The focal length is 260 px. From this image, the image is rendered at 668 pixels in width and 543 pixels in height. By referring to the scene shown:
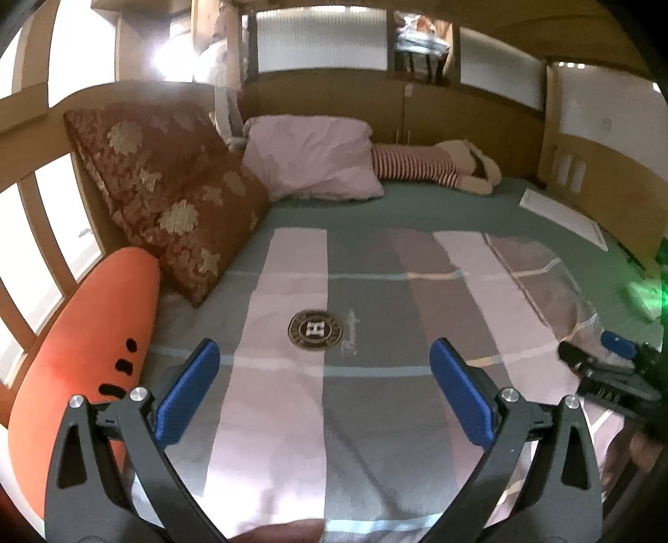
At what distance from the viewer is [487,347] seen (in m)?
0.333

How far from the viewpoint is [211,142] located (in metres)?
0.542

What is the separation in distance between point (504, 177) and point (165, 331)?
1770 mm

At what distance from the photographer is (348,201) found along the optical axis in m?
0.795

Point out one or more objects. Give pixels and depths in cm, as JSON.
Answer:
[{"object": "round logo", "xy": [315, 330], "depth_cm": 38.2}, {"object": "blanket", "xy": [292, 418], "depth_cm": 26.7}]

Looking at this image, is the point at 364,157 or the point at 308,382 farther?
the point at 364,157

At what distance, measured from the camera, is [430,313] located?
40.2 cm

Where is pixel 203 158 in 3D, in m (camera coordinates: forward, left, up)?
(0.494, 0.271, 0.249)

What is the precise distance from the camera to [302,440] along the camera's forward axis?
0.244m

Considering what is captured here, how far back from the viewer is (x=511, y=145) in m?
1.157

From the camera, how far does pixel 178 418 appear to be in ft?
0.219

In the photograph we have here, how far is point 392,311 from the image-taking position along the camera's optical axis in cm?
41.1

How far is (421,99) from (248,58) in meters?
0.955

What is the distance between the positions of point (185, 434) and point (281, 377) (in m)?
0.151

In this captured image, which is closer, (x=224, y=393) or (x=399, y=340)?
(x=224, y=393)

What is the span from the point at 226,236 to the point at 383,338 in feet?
1.142

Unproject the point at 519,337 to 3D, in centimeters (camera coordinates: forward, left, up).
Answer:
(33.8, -33.7, -11.7)
